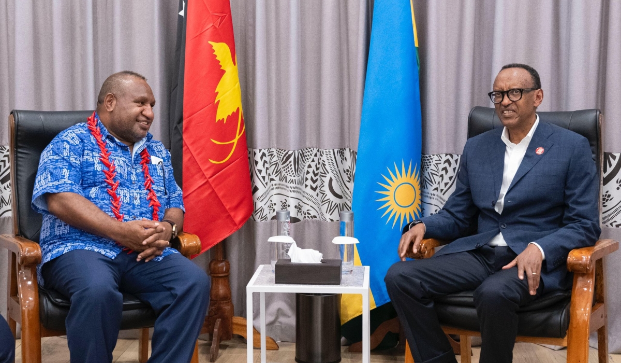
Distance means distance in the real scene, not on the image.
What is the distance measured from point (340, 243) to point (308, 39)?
1220 mm

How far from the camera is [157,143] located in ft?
8.15

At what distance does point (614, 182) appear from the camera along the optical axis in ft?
8.71

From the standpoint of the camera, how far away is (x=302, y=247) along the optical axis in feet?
9.82

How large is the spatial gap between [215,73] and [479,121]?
3.86ft

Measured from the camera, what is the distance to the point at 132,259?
220 cm

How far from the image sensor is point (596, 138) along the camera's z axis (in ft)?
7.48

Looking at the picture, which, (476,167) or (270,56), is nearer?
(476,167)

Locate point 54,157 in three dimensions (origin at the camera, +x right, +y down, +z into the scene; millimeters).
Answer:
(-935, -88, 2168)

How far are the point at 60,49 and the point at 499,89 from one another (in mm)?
2064

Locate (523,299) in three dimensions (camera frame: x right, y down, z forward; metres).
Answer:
(0.69, 0.38, 1.93)

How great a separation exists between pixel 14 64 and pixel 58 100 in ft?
0.86

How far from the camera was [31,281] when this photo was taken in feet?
6.54

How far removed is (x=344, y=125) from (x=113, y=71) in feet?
3.84

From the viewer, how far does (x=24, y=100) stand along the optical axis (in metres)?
2.86

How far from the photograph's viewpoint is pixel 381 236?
2617 mm

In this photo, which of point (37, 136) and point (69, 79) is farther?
point (69, 79)

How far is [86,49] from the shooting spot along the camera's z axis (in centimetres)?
294

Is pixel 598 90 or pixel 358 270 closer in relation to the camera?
pixel 358 270

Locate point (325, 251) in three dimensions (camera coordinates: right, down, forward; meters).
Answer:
(0.08, 0.34, 2.94)

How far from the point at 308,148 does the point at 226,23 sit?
703mm
